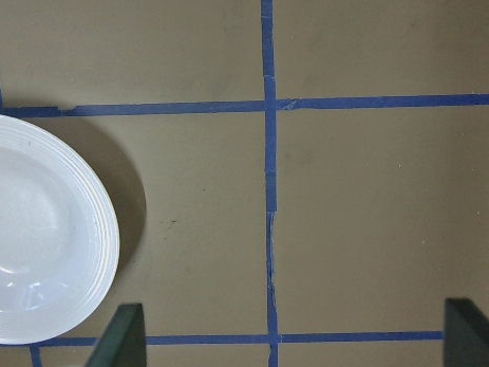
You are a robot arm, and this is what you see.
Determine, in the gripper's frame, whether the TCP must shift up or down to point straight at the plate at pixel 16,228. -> down
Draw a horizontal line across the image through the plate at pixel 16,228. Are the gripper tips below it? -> yes
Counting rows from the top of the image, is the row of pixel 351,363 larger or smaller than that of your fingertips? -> larger
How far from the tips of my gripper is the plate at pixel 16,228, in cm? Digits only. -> 38.5
